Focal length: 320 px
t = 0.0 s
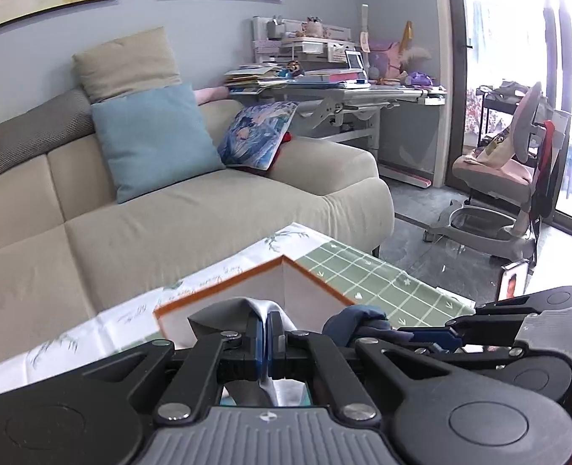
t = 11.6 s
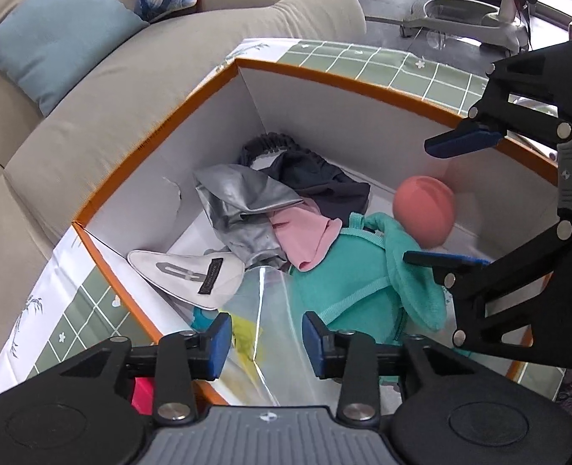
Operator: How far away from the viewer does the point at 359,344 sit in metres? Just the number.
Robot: 0.093
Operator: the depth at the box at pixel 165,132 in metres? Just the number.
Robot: 0.236
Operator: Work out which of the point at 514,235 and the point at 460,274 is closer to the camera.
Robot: point at 460,274
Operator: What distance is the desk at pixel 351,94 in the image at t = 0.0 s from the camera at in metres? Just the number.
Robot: 1.077
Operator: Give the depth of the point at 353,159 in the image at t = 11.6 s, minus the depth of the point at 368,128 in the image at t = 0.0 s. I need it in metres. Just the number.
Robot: -1.782
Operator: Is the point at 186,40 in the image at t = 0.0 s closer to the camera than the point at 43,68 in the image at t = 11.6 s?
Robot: No
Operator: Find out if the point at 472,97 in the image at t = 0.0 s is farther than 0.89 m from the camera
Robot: Yes
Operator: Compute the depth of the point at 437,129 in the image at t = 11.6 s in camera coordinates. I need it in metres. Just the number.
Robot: 0.181
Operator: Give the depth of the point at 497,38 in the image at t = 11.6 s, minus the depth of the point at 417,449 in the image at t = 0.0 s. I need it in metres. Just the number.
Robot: 0.773
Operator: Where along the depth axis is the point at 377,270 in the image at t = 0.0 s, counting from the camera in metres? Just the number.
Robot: 0.593
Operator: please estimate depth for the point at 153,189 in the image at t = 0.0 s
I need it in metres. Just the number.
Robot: 0.990
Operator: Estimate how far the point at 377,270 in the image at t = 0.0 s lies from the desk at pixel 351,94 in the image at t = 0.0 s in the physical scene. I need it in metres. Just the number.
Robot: 0.761
